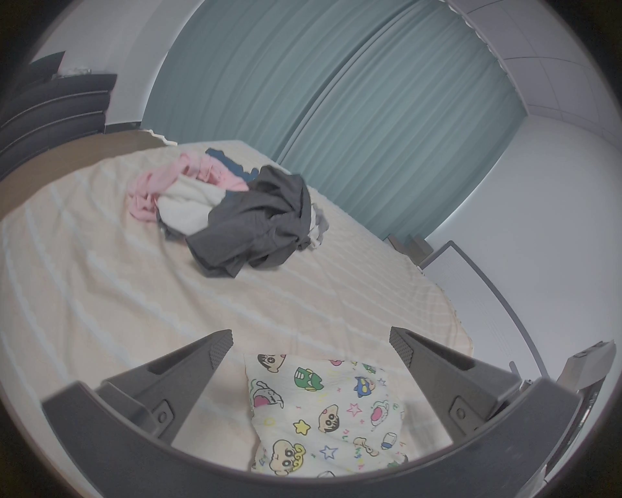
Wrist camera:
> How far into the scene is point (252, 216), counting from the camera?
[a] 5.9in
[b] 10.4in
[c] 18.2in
b
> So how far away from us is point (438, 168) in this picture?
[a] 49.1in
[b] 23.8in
a
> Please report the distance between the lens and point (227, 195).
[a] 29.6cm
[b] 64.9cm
a
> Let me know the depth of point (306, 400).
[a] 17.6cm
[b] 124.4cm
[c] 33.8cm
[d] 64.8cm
a
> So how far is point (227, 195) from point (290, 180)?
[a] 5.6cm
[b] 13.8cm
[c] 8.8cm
b
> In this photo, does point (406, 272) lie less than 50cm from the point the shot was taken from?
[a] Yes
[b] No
b
